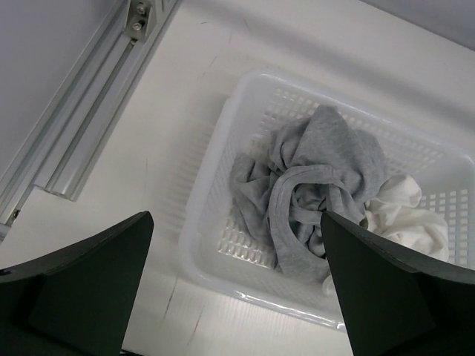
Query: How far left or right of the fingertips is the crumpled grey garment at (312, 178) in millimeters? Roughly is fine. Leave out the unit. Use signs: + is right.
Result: 79
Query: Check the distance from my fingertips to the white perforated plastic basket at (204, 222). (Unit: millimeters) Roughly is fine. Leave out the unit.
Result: 175
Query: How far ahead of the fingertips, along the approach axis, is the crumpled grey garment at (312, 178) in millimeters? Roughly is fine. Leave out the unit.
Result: 117
